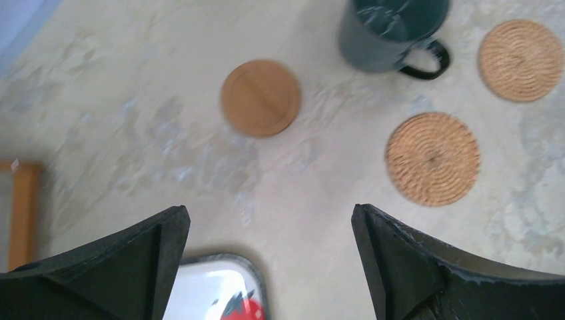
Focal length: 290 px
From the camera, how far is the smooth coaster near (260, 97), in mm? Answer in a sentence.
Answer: The estimated depth of the smooth coaster near (260, 97) from the camera is 327 mm.
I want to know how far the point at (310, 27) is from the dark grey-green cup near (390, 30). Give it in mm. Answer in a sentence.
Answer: The point at (310, 27) and the dark grey-green cup near (390, 30) sit about 93 mm from each other.
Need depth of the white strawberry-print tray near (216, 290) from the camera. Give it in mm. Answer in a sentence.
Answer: Measured from the camera, the white strawberry-print tray near (216, 290) is 314 mm away.
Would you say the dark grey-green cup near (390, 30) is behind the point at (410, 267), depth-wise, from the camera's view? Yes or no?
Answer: yes
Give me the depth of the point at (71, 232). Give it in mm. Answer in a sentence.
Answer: The point at (71, 232) is at a depth of 320 mm.
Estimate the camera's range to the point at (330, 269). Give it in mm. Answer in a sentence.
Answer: The point at (330, 269) is at a depth of 321 mm.
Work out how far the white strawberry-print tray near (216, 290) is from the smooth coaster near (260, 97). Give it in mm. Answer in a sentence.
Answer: The white strawberry-print tray near (216, 290) and the smooth coaster near (260, 97) are 220 mm apart.
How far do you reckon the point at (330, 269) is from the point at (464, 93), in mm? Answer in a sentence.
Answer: Taking depth into account, the point at (330, 269) and the point at (464, 93) are 259 mm apart.
